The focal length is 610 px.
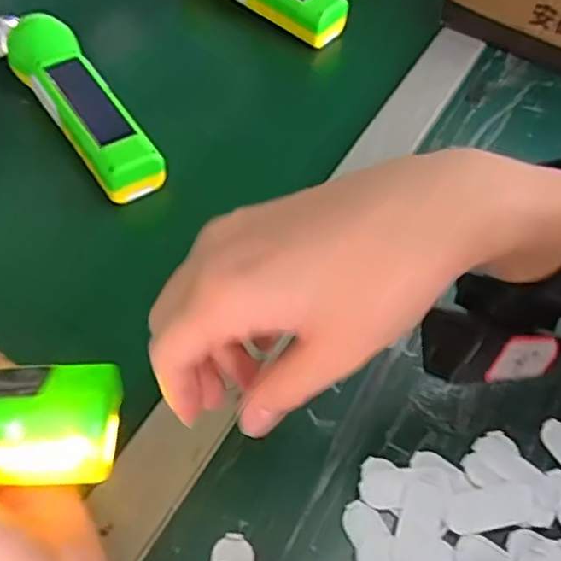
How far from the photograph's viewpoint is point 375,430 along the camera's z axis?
0.334 metres

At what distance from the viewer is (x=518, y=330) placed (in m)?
0.259

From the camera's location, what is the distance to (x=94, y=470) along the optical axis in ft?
0.807

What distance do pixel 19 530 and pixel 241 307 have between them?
0.122 meters

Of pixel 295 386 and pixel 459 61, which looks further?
pixel 459 61

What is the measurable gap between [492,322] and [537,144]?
29.1cm

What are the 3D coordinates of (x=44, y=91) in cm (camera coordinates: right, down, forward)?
(-16.8, -13.3, 44.1)

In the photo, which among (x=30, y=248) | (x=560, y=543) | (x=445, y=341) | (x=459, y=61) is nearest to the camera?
(x=445, y=341)

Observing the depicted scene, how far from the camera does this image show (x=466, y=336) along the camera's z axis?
26.1 centimetres

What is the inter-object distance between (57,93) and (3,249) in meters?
0.261

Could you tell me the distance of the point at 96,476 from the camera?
246mm

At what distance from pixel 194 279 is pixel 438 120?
0.359 meters

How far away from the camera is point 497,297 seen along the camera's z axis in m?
0.252

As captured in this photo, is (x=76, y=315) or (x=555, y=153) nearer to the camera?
(x=555, y=153)

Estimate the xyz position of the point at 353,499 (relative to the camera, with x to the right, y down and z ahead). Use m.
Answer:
(0.037, 0.113, 0.306)

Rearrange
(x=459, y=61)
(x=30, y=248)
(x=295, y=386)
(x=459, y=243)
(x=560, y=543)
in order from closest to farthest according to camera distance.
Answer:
(x=459, y=243) < (x=295, y=386) < (x=560, y=543) < (x=459, y=61) < (x=30, y=248)

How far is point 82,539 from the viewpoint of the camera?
24.2cm

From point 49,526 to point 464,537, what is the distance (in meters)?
0.198

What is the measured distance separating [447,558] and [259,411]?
5.22 inches

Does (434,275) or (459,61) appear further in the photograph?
(459,61)

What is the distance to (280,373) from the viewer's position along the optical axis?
229 mm

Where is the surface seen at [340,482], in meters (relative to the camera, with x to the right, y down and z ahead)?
(0.031, 0.105, 0.311)

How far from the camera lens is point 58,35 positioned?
46.6cm
